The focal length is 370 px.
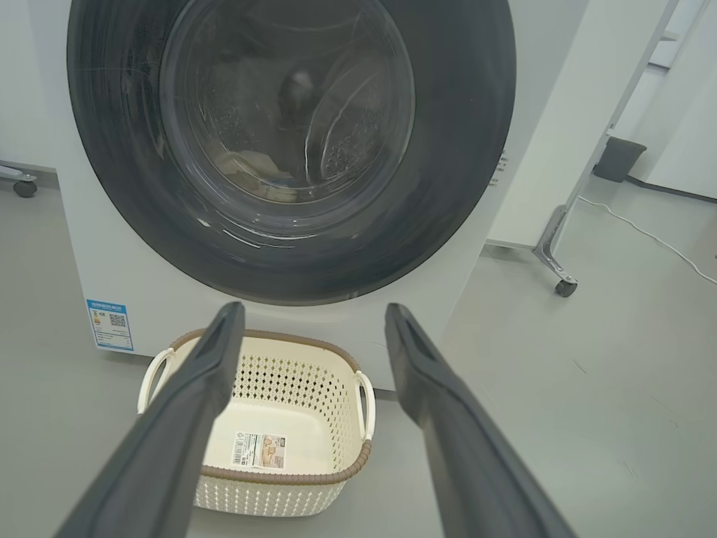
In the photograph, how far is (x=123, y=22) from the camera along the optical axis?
336mm

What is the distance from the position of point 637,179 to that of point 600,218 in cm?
121.8

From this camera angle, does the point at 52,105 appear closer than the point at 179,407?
No

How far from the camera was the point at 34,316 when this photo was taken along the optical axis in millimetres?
645

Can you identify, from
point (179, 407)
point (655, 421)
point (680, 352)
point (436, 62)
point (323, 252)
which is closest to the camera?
point (179, 407)

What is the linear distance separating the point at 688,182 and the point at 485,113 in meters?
3.275

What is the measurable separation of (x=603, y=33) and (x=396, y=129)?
2.982 feet

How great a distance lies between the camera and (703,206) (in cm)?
272.9

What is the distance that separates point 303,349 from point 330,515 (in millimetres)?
228

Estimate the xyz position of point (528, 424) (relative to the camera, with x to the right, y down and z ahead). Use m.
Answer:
(0.314, 0.291, 0.725)

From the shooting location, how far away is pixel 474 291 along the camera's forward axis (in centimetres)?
109.7

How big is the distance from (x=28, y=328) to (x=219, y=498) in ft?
1.765

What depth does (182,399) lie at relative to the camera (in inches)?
2.86

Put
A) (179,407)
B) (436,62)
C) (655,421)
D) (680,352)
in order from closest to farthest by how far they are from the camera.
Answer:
(179,407)
(436,62)
(655,421)
(680,352)

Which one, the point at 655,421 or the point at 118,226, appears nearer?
the point at 118,226

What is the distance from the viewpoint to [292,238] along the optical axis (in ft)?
1.603

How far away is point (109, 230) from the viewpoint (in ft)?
1.544

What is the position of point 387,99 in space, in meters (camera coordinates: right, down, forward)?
(0.034, -0.197, 0.425)

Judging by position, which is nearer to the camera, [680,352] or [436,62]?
[436,62]

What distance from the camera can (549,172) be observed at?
3.838 feet

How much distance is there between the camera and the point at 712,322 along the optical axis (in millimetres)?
1258

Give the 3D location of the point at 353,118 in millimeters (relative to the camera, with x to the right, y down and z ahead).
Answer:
(-6, -185, 445)

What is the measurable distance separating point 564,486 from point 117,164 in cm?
81.5
